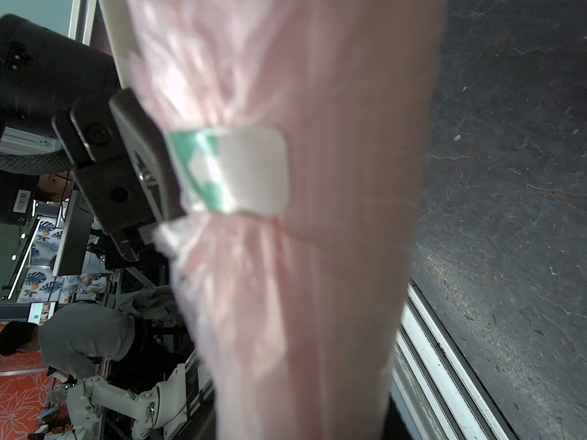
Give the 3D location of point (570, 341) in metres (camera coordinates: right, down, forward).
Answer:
(0.237, 0.096, 0.237)

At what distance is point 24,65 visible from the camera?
0.142 metres

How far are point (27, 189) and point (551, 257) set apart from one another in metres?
0.941

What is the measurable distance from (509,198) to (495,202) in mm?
13

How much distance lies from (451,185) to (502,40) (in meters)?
0.165

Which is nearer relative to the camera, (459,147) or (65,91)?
(65,91)

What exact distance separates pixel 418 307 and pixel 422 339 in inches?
1.35

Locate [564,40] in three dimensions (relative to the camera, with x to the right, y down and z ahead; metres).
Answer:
(0.271, -0.167, 0.264)

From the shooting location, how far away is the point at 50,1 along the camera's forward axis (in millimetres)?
432

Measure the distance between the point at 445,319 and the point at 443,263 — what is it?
0.059m

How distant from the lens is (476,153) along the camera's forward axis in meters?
0.318

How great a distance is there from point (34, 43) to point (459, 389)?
43.0cm

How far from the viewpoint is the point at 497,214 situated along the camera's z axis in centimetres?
29.2

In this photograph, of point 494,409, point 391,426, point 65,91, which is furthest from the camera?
point 494,409

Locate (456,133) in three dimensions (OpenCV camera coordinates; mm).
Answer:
(204, -101, 339)

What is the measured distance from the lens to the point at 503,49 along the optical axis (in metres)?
0.309

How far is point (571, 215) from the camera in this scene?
24.5 centimetres

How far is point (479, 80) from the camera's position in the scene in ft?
1.069

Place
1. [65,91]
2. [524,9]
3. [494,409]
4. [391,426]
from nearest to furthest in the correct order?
1. [391,426]
2. [65,91]
3. [494,409]
4. [524,9]

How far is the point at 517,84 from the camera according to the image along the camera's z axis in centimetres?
29.3

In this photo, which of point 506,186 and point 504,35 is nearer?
point 506,186

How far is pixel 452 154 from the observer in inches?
13.41

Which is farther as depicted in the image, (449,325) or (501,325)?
(449,325)
